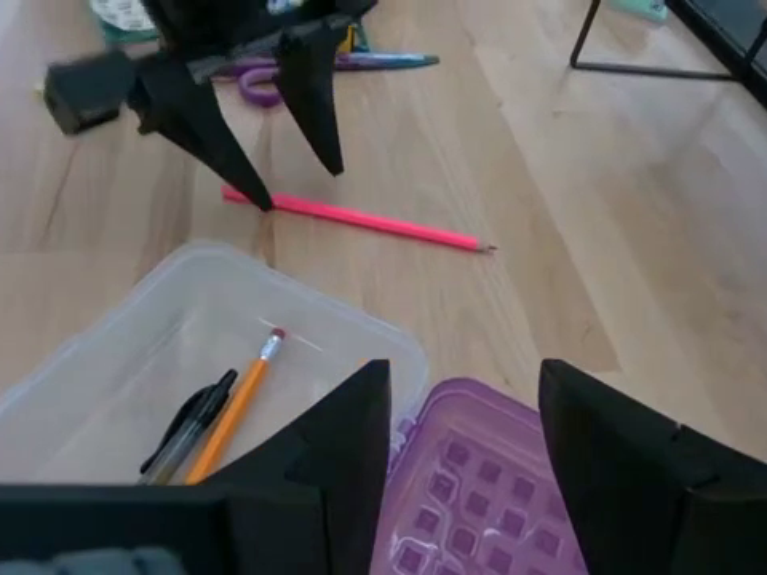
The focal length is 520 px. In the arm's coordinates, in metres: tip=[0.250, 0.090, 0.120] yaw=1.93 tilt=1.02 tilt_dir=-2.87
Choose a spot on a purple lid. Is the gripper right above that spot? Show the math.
Purple lid: pixel (473, 518)
Where the gripper would land: (394, 526)
Error right in the image ≈ 0.035 m
Error up in the image ≈ 0.004 m
Image right, in the arm's axes = (cos(yaw), sin(yaw)) = (cos(1.93), sin(1.93)) = (-0.352, 0.936)
Image up, in the arm's axes = (-sin(yaw), cos(yaw)) = (-0.936, -0.352)
Move = error right * image right + error up * image up = 0.035 * (-0.352, 0.936) + 0.004 * (-0.936, -0.352) = (-0.016, 0.031) m
New position = tip + move = (0.250, 0.090) + (-0.016, 0.031) = (0.234, 0.121) m
Length of the move = sqrt((-0.016)^2 + 0.031^2) = 0.035 m
Lined up (within 0.02 m)? 0.035 >= 0.02, so no
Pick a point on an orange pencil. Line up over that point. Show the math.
Orange pencil: pixel (211, 454)
Where the gripper would land: (394, 526)
Error right in the image ≈ -0.078 m
Error up in the image ≈ 0.024 m
Image right, in the arm's axes = (cos(yaw), sin(yaw)) = (cos(1.93), sin(1.93)) = (-0.352, 0.936)
Image up, in the arm's axes = (-sin(yaw), cos(yaw)) = (-0.936, -0.352)
Move = error right * image right + error up * image up = -0.078 * (-0.352, 0.936) + 0.024 * (-0.936, -0.352) = (0.005, -0.081) m
New position = tip + move = (0.250, 0.090) + (0.005, -0.081) = (0.255, 0.009) m
Length of the move = sqrt(0.005^2 + (-0.081)^2) = 0.081 m
Lined up to begin with (within 0.02 m)? 0.081 >= 0.02, so no
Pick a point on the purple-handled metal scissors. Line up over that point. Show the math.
Purple-handled metal scissors: pixel (254, 71)
Where the gripper would land: (394, 526)
Error right in the image ≈ -0.115 m
Error up in the image ≈ 0.313 m
Image right, in the arm's axes = (cos(yaw), sin(yaw)) = (cos(1.93), sin(1.93)) = (-0.352, 0.936)
Image up, in the arm's axes = (-sin(yaw), cos(yaw)) = (-0.936, -0.352)
Move = error right * image right + error up * image up = -0.115 * (-0.352, 0.936) + 0.313 * (-0.936, -0.352) = (-0.252, -0.218) m
New position = tip + move = (0.250, 0.090) + (-0.252, -0.218) = (-0.002, -0.128) m
Length of the move = sqrt((-0.252)^2 + (-0.218)^2) = 0.333 m
Lined up to begin with (within 0.02 m)? 0.333 >= 0.02, so no
